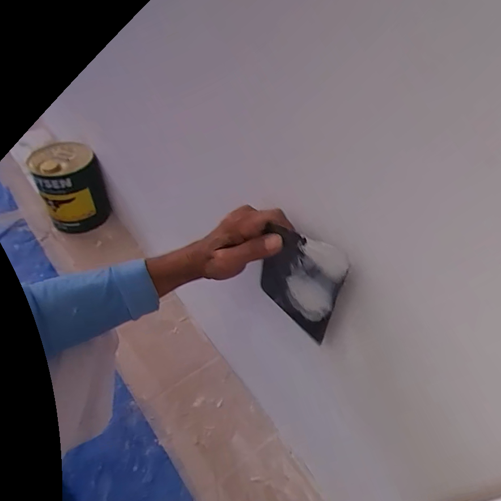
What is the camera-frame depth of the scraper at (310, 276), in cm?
39.8
